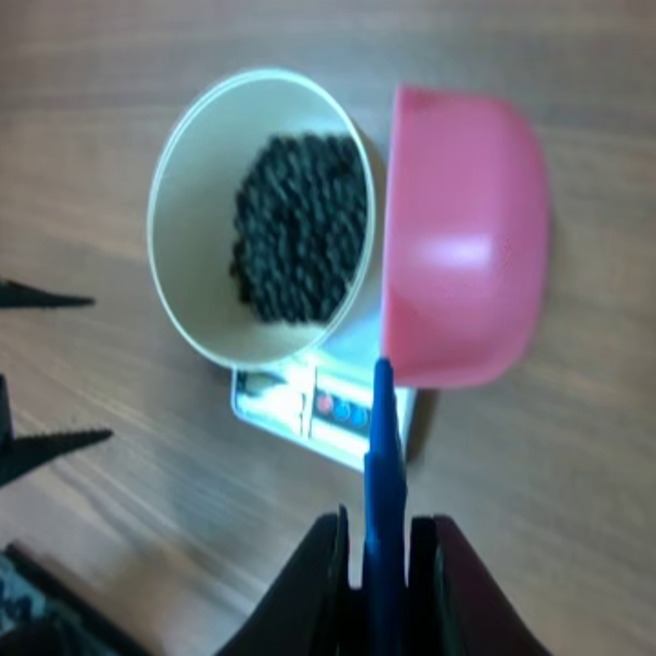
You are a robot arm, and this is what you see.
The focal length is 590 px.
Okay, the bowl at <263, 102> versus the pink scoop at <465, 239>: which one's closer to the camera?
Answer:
pink scoop
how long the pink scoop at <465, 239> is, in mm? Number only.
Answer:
77
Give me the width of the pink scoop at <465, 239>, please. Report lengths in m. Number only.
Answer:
0.043
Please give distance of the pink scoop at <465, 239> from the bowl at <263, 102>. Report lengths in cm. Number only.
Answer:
25.6
